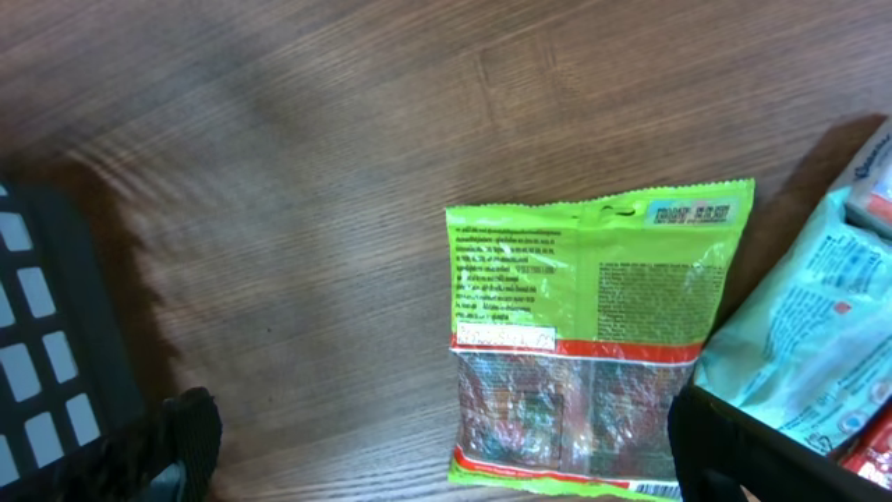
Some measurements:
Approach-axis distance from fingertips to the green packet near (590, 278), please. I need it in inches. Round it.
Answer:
~5 in
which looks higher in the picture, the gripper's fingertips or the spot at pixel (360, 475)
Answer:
The gripper's fingertips
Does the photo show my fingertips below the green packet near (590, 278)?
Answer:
Yes
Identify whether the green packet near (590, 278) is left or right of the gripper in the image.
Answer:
Right
